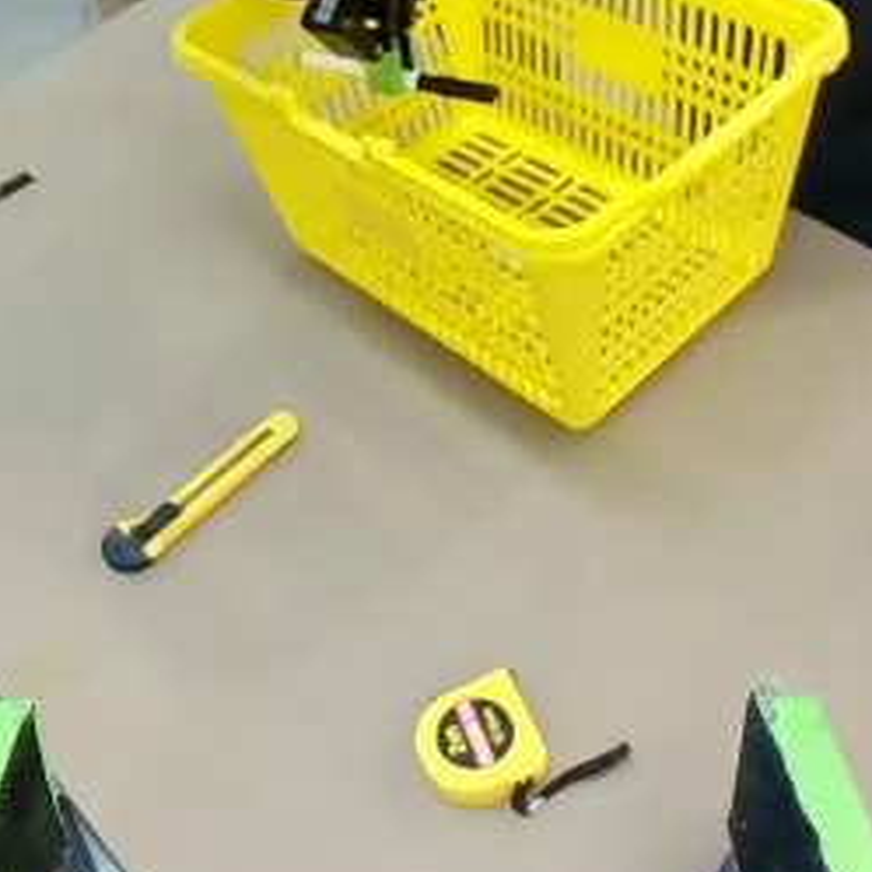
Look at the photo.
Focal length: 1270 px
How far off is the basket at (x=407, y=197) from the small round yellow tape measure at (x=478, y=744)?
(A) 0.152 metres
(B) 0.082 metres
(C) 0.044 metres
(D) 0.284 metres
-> (D)
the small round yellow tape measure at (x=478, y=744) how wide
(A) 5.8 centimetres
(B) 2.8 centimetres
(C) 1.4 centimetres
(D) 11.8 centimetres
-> (A)
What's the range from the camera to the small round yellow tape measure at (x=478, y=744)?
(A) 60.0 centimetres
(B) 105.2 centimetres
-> (A)
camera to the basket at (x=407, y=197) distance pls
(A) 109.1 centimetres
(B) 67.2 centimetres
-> (B)
